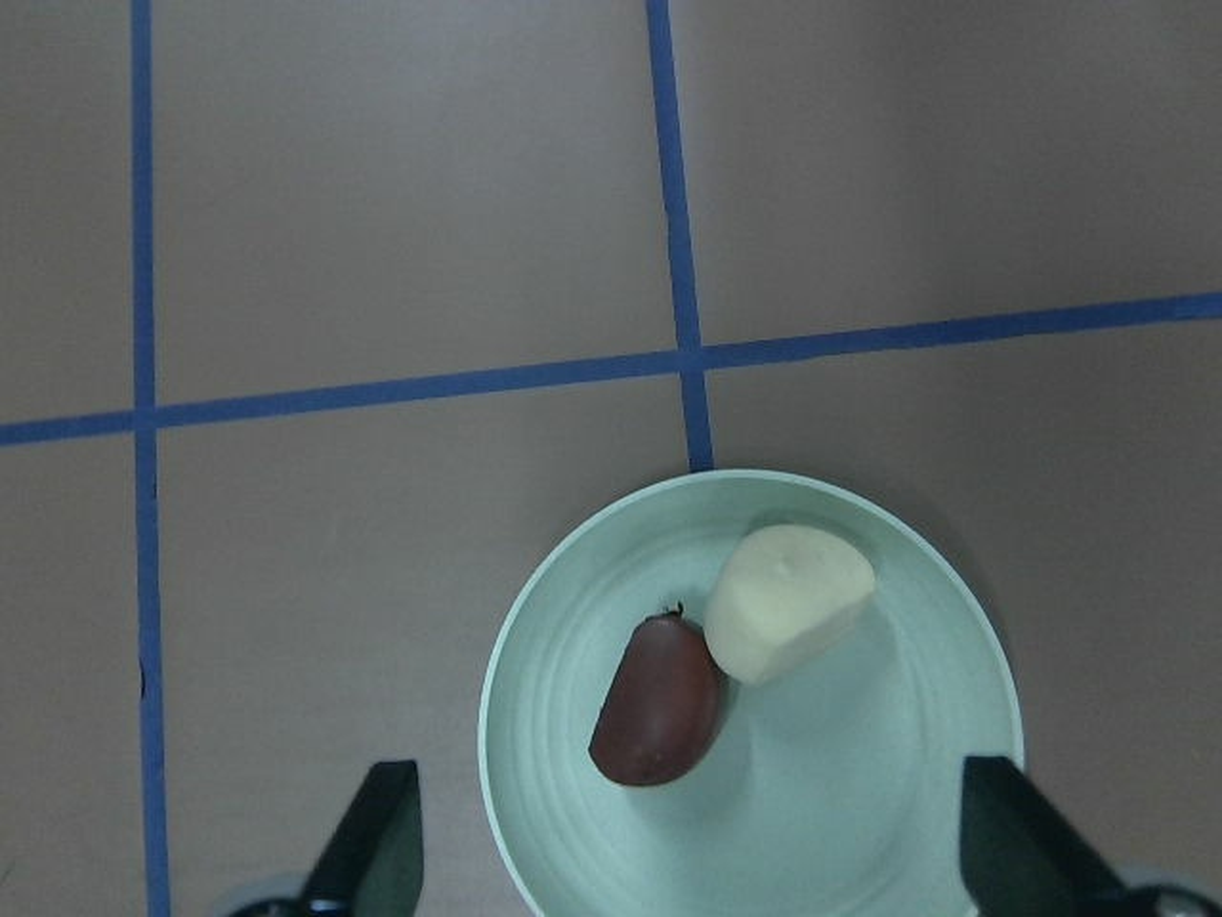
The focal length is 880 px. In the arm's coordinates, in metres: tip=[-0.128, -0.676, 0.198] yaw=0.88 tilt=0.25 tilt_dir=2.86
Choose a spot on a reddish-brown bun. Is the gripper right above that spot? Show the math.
Reddish-brown bun: at (655, 698)
Spot straight below the gripper: (696, 676)
Offset right in the image ≈ -0.014 m
Offset up in the image ≈ -0.006 m
Image right, in the arm's axes = (cos(yaw), sin(yaw)) = (cos(0.88), sin(0.88)) = (0.637, 0.771)
Image up, in the arm's axes = (-sin(yaw), cos(yaw)) = (-0.771, 0.637)
Move = offset right × image right + offset up × image up = -0.014 × (0.637, 0.771) + (-0.006) × (-0.771, 0.637) = (-0.004, -0.015) m
Goal = tip + move = (-0.128, -0.676) + (-0.004, -0.015) = (-0.132, -0.691) m
Length of the move = √((-0.004)² + (-0.015)²) = 0.016 m
Lined up (within 0.02 m)? 0.016 < 0.02, so yes
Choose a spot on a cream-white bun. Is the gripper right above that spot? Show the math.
Cream-white bun: at (791, 604)
Spot straight below the gripper: (696, 676)
Offset right in the image ≈ 0.033 m
Offset up in the image ≈ 0.026 m
Image right, in the arm's axes = (cos(yaw), sin(yaw)) = (cos(0.88), sin(0.88)) = (0.637, 0.771)
Image up, in the arm's axes = (-sin(yaw), cos(yaw)) = (-0.771, 0.637)
Move = offset right × image right + offset up × image up = 0.033 × (0.637, 0.771) + 0.026 × (-0.771, 0.637) = (0.001, 0.042) m
Goal = tip + move = (-0.128, -0.676) + (0.001, 0.042) = (-0.127, -0.634) m
Length of the move = √(0.001² + 0.042²) = 0.042 m
Lined up (within 0.02 m)? 0.042 ≥ 0.02, so no
